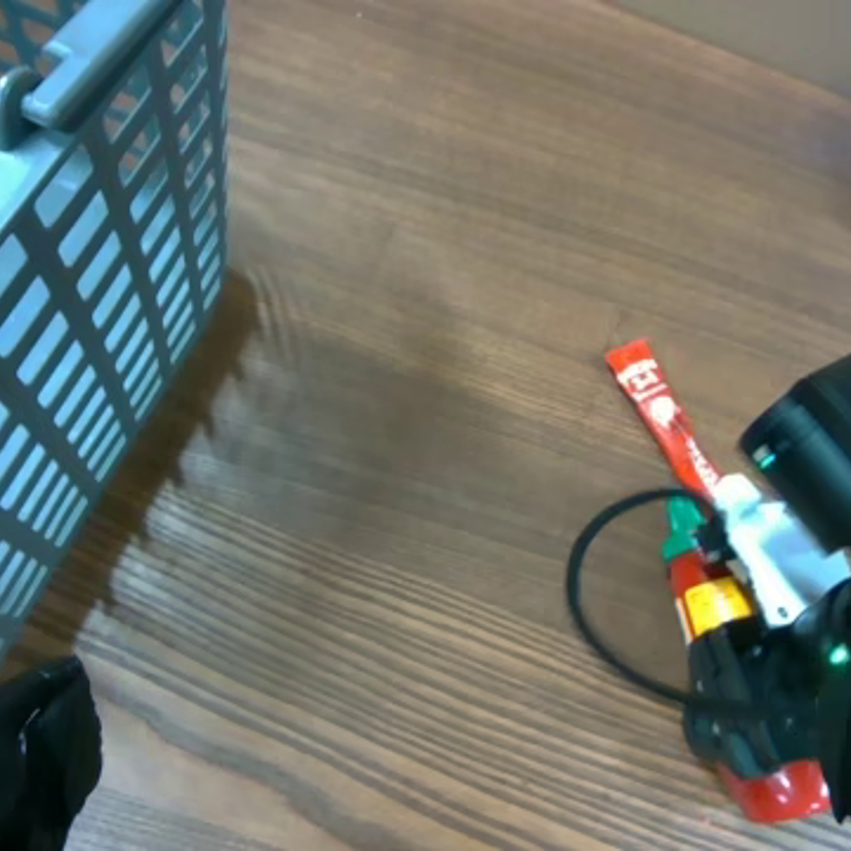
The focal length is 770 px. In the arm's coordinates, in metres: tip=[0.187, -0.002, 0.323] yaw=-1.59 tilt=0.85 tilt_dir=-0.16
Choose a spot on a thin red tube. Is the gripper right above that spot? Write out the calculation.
Thin red tube: pixel (658, 407)
Spot straight below the gripper: (363, 725)
Gap right in the image ~ 0.174 m
Gap up in the image ~ 0.190 m
Image right, in the arm's axes = (cos(yaw), sin(yaw)) = (cos(-1.59), sin(-1.59)) = (-0.019, -1.000)
Image up, in the arm's axes = (-sin(yaw), cos(yaw)) = (1.000, -0.019)
Move = gap right * image right + gap up * image up = 0.174 * (-0.019, -1.000) + 0.190 * (1.000, -0.019) = (0.187, -0.178) m
Target = tip + move = (0.187, -0.002) + (0.187, -0.178) = (0.374, -0.180) m
Distance to move = sqrt(0.187**2 + (-0.178)**2) = 0.258 m
Lined up (within 0.02 m)? 0.258 >= 0.02, so no
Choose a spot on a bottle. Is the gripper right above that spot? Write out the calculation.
Bottle: pixel (776, 788)
Spot straight below the gripper: (363, 725)
Gap right in the image ~ 0.198 m
Gap up in the image ~ -0.028 m
Image right, in the arm's axes = (cos(yaw), sin(yaw)) = (cos(-1.59), sin(-1.59)) = (-0.019, -1.000)
Image up, in the arm's axes = (-sin(yaw), cos(yaw)) = (1.000, -0.019)
Move = gap right * image right + gap up * image up = 0.198 * (-0.019, -1.000) + (-0.028) * (1.000, -0.019) = (-0.032, -0.197) m
Target = tip + move = (0.187, -0.002) + (-0.032, -0.197) = (0.155, -0.199) m
Distance to move = sqrt((-0.032)**2 + (-0.197)**2) = 0.200 m
Lined up (within 0.02 m)? 0.200 >= 0.02, so no
